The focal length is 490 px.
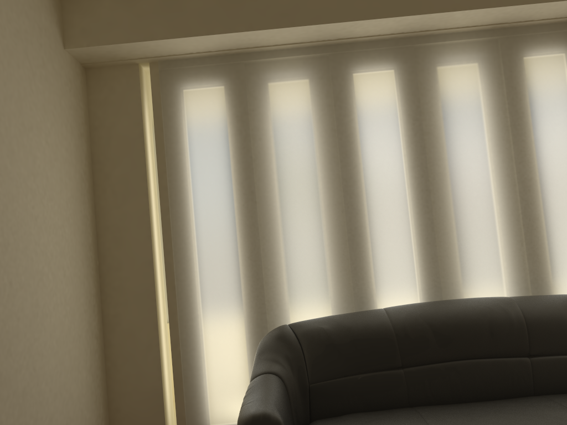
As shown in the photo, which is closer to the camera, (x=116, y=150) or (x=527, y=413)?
(x=527, y=413)

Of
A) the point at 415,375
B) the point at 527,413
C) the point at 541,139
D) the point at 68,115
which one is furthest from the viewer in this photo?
the point at 541,139

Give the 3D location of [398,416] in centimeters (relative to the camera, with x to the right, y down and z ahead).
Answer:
(55, 97, 233)

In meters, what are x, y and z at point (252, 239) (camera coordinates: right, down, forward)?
(-0.20, 0.17, 3.09)

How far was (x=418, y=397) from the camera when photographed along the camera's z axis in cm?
257

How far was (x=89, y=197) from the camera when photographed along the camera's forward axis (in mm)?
3071

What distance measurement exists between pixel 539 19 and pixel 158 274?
115 inches

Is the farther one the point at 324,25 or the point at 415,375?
the point at 324,25

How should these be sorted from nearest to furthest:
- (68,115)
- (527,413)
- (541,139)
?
1. (527,413)
2. (68,115)
3. (541,139)

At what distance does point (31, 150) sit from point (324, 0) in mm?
1823

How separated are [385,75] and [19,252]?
233cm

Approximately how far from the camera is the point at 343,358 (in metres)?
2.62

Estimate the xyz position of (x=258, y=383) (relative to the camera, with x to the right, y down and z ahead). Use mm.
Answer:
(-123, 850, 2443)

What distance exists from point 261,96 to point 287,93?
0.17 metres

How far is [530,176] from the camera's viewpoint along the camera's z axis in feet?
10.1

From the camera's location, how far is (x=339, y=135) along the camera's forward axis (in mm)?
3128

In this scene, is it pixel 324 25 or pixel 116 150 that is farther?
pixel 116 150

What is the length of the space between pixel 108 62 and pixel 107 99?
0.23 meters

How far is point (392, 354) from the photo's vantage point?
261cm

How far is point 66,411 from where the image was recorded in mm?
2522

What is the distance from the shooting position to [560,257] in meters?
3.06

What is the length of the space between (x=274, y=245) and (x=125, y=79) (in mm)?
1450

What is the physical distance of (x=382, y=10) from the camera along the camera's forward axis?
2.89 metres
